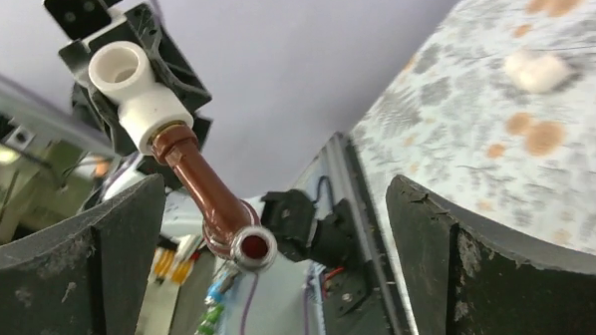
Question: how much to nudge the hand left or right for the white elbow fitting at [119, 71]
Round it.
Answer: 9 centimeters to the left

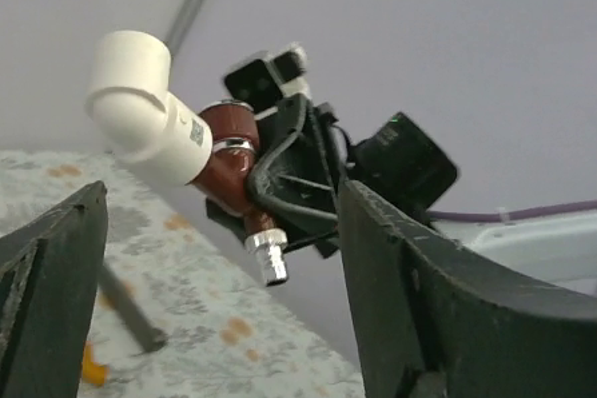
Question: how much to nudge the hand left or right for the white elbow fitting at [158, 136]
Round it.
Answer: 3 centimeters to the left

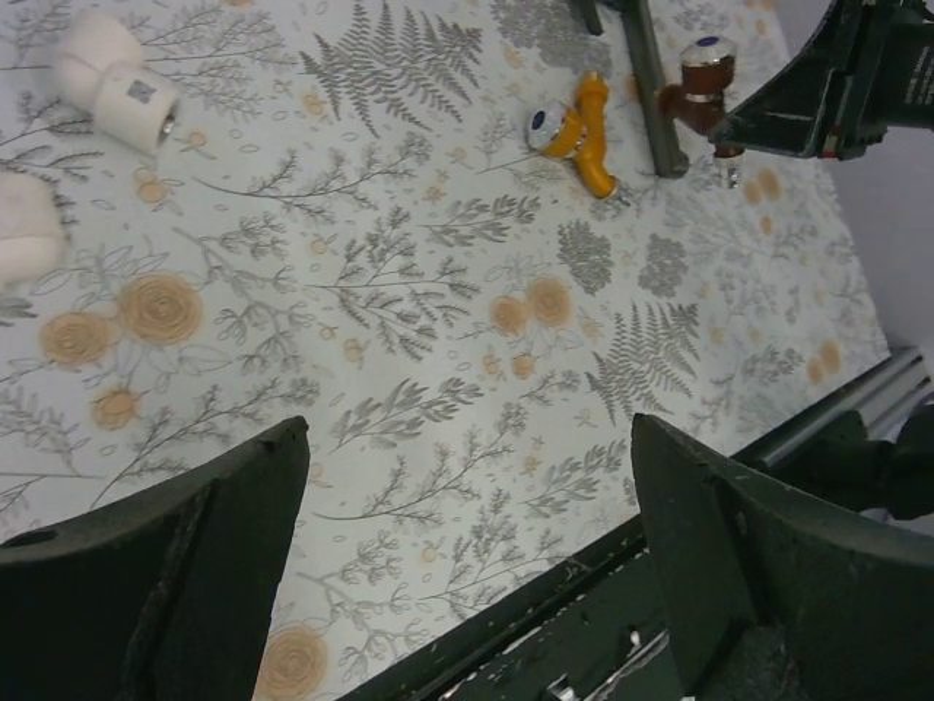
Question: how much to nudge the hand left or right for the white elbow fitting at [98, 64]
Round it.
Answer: 18 centimeters to the left

